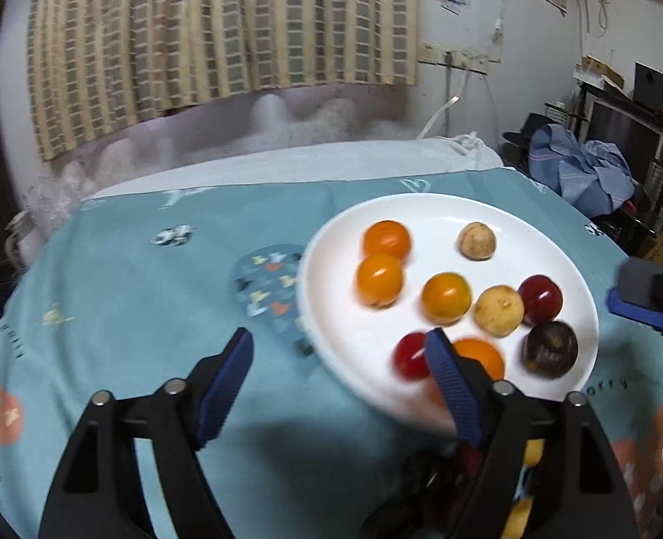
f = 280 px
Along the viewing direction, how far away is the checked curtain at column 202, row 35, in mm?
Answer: ~485 millimetres
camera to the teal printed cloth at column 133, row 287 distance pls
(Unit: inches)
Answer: ~9.2 inches
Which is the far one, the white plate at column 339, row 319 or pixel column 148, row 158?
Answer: pixel column 148, row 158
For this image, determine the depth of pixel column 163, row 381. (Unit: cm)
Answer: ~16.6 centimetres
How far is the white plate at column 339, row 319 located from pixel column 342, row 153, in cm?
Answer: ~36.3 centimetres
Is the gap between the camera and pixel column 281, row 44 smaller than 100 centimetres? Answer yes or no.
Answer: yes
